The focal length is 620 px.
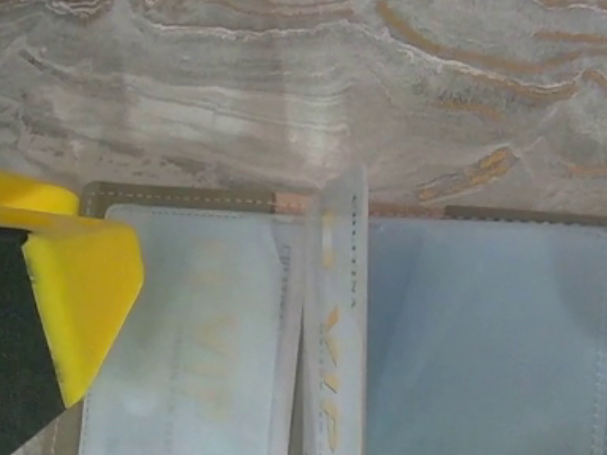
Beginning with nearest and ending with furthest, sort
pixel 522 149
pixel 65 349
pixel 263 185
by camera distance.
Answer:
pixel 65 349, pixel 522 149, pixel 263 185

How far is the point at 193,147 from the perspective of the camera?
0.17 meters

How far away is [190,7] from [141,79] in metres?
0.02

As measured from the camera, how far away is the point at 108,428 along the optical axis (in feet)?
0.54

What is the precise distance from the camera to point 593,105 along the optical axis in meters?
0.14

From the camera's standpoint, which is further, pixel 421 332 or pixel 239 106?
pixel 239 106

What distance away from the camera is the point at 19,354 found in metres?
0.11

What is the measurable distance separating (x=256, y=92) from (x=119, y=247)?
0.06m

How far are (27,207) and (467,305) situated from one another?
0.382 ft

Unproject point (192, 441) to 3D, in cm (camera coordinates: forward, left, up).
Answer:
(15.5, 2.8, -5.5)

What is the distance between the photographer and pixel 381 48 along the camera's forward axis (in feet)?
0.51

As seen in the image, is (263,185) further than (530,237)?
Yes

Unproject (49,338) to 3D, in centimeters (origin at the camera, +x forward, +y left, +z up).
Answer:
(11.6, 4.7, -2.1)

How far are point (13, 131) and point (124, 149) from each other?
4.0 cm

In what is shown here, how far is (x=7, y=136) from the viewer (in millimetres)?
196

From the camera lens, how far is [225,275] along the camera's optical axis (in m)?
0.15

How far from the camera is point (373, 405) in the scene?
14.4 centimetres

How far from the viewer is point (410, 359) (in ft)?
0.47

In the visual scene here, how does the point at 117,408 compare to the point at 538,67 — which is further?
the point at 117,408

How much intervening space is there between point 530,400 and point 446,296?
3.0cm

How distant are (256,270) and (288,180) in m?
0.03

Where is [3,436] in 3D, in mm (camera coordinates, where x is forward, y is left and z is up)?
(114, 55, -38)

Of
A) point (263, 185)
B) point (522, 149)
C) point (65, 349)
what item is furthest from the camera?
point (263, 185)
